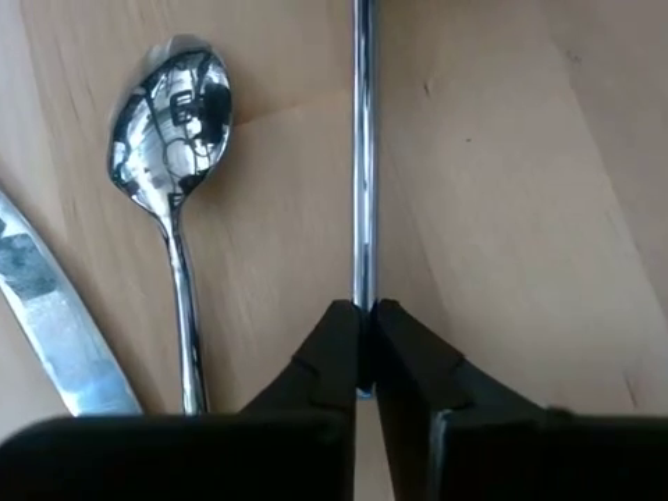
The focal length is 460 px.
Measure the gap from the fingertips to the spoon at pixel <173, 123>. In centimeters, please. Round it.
7 cm
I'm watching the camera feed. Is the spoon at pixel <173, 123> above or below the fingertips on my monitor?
above
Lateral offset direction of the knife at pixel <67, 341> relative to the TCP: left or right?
left
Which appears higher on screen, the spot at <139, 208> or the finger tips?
the spot at <139, 208>
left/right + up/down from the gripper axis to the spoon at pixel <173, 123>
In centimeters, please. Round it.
left by 5 cm, then up by 5 cm
